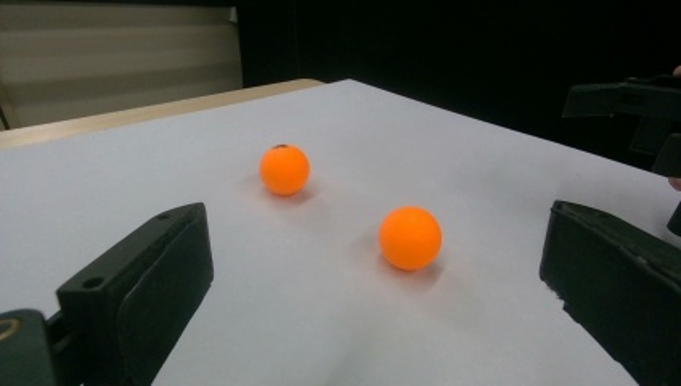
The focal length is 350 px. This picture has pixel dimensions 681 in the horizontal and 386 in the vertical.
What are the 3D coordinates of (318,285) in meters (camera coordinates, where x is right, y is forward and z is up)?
(-0.013, 0.209, -0.055)

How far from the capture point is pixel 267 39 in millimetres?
1296

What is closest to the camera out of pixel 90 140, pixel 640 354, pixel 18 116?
pixel 640 354

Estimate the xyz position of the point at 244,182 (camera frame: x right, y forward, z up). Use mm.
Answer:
(-82, 298, 9)

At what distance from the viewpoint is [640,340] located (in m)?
0.060

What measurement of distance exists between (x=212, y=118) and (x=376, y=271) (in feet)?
0.941

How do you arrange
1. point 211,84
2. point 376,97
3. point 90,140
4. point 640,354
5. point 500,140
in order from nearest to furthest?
point 640,354 → point 90,140 → point 500,140 → point 376,97 → point 211,84

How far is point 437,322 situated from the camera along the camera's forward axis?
19.5 cm

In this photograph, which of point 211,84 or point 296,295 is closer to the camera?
point 296,295

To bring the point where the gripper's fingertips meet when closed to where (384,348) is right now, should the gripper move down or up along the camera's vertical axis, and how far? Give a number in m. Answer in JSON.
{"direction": "down", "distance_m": 0.072}

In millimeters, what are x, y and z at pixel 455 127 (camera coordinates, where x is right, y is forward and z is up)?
(155, 471, 88)

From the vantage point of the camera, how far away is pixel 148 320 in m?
0.063

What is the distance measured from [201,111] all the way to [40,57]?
3.784 ft

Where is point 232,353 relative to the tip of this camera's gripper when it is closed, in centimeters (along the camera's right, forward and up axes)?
(-6.2, 5.3, -6.9)

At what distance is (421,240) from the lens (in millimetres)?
207

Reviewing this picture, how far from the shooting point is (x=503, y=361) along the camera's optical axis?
7.04 inches

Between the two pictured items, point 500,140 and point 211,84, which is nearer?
point 500,140

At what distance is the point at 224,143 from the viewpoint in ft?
1.167

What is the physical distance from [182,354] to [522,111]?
0.869 m

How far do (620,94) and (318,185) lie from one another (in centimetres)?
24.6

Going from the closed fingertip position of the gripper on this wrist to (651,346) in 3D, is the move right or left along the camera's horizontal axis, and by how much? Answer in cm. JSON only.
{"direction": "right", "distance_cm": 4.3}

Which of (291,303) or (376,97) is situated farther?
(376,97)

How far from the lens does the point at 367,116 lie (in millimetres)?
471

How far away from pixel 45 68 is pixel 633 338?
1587 millimetres

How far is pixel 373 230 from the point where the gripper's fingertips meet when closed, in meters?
0.150

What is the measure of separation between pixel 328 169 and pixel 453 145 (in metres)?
0.175

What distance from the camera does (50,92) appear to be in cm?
120.0
